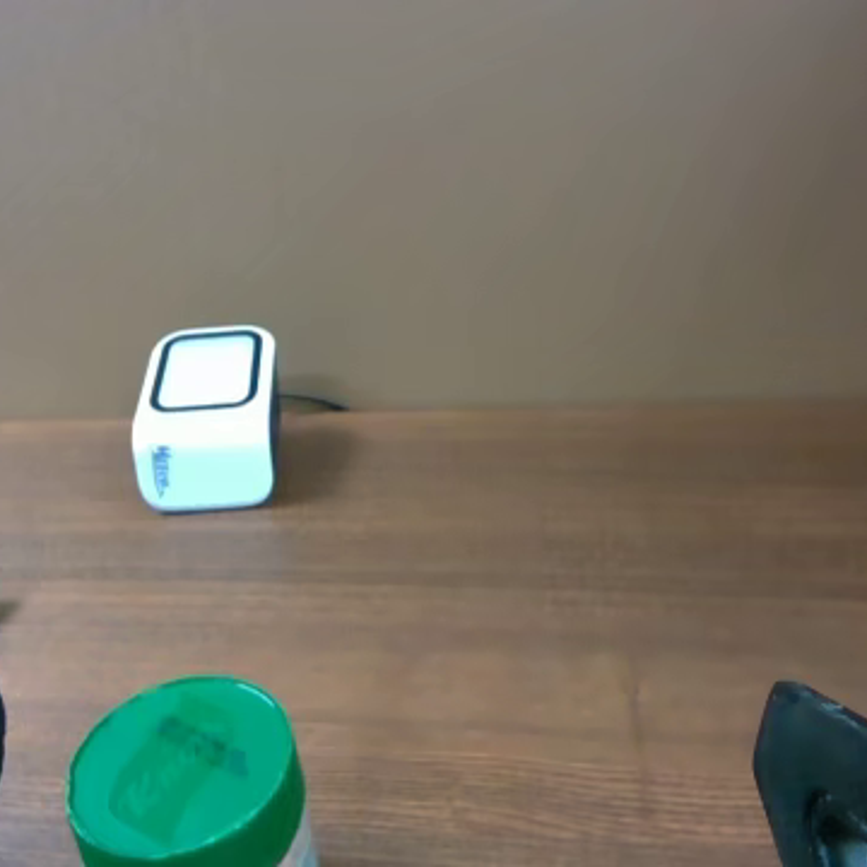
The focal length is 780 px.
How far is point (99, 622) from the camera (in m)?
0.42
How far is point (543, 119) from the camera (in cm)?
53.8
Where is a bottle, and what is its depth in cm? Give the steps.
Location: (186, 793)
Endpoints: (71, 771), (299, 771)
Span in pixels = 299 - 71 = 228 px
Actual span ≈ 6.5 cm
Depth = focal length × actual span / span in pixels = 780 × 6.5 / 228 = 22.2 cm
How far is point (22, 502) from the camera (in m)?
0.55
